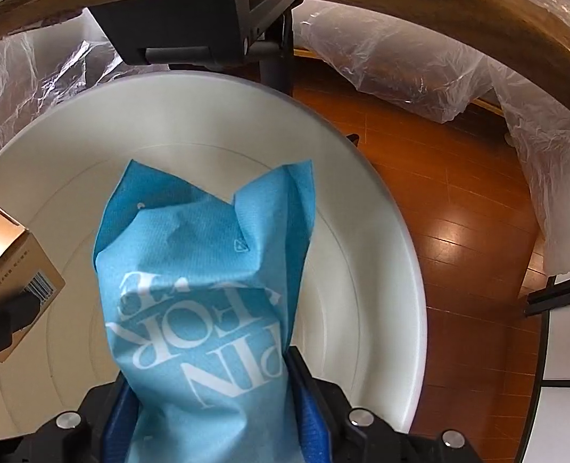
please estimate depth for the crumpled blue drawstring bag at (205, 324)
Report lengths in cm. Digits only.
8.4
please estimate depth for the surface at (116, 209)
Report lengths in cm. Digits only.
9.5
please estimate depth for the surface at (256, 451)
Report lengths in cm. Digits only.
7.7
